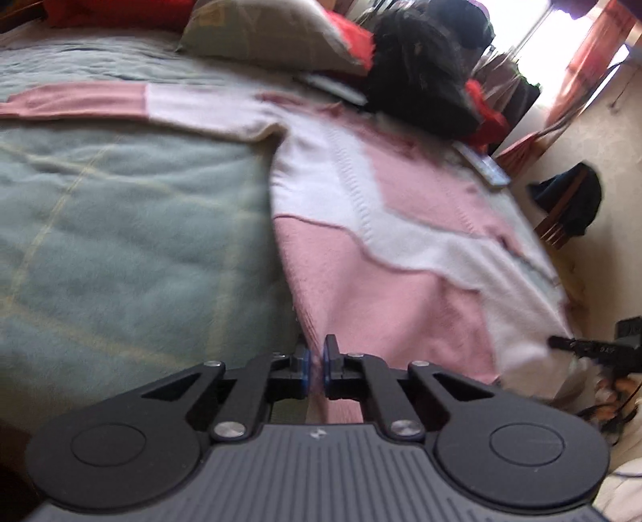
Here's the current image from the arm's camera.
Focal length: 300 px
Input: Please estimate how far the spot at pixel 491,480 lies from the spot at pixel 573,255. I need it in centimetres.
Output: Around 197.2 cm, point to point.
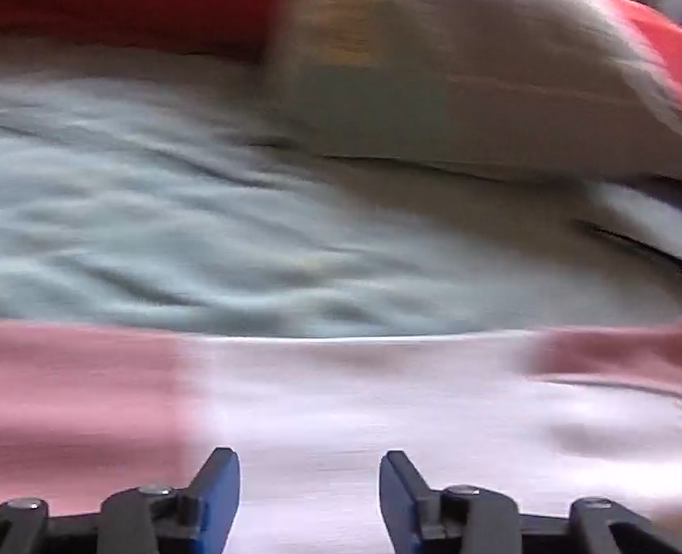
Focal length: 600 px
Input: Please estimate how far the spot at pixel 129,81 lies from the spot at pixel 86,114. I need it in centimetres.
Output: Around 8.3 cm, point to point.
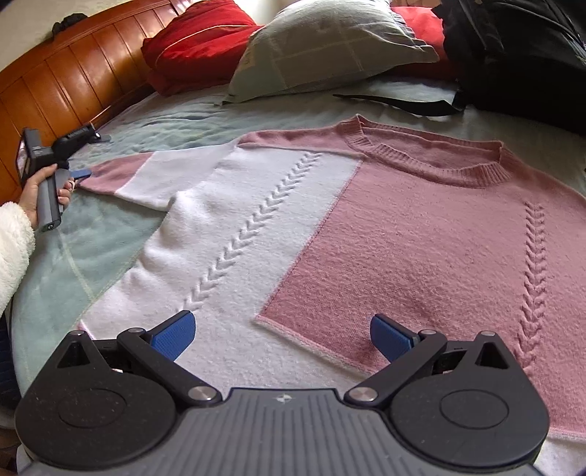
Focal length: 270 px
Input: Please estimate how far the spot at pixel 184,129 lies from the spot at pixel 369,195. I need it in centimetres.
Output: Around 43.3 cm, point to point.
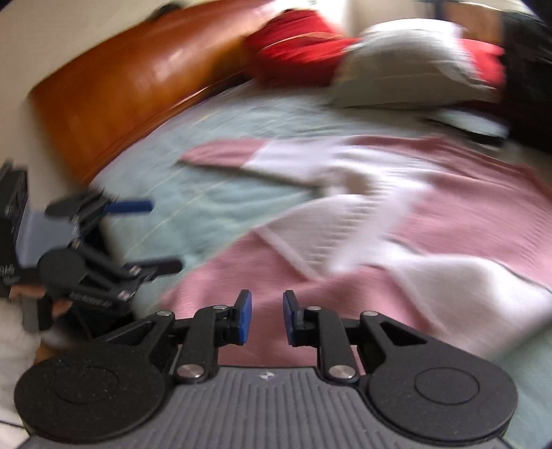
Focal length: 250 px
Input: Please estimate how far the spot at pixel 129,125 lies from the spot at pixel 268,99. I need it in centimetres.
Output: Around 63.6 cm, point to point.
